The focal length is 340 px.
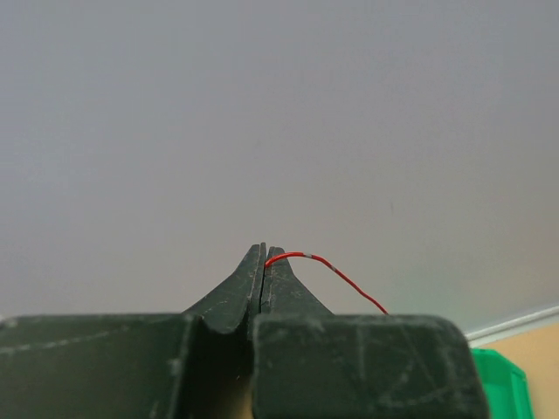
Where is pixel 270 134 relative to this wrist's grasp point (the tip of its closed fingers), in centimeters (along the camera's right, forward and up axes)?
(-0.9, 29.8, 12.0)

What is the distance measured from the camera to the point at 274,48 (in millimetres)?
398

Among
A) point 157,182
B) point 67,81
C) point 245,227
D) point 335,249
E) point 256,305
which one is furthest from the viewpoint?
point 335,249

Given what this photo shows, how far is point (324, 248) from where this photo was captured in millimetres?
542

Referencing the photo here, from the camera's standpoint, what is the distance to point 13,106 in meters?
0.399

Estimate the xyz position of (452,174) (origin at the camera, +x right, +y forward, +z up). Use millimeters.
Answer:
(248, 496, 59)

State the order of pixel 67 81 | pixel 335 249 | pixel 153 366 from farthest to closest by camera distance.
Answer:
1. pixel 335 249
2. pixel 67 81
3. pixel 153 366

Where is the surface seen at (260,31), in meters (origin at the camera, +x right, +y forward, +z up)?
(-0.024, 0.389, 0.209)

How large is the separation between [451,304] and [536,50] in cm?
42.1

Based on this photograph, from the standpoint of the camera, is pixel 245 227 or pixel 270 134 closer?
pixel 270 134

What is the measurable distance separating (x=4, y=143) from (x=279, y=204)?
0.355 m

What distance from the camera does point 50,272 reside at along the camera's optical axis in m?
0.515

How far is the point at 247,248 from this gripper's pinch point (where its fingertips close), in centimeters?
38.5

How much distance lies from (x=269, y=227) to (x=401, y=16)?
0.319 meters

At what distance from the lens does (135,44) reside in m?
0.383

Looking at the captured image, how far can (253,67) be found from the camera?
0.407m

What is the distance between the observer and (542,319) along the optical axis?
0.626m

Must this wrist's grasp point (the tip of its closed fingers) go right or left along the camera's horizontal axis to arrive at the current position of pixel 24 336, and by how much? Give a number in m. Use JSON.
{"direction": "left", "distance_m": 0.019}

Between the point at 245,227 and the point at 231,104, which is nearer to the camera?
the point at 231,104

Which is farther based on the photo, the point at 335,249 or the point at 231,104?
the point at 335,249

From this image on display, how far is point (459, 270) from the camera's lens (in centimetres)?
58.6

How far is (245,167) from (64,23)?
255 mm

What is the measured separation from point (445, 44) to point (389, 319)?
0.474 metres

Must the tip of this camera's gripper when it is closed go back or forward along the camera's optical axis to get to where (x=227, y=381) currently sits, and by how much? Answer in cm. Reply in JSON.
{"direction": "back", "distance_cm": 9.2}

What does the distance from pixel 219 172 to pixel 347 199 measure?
0.188m

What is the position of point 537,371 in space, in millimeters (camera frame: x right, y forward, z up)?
(422, 559, -259)

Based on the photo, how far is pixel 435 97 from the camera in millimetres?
440
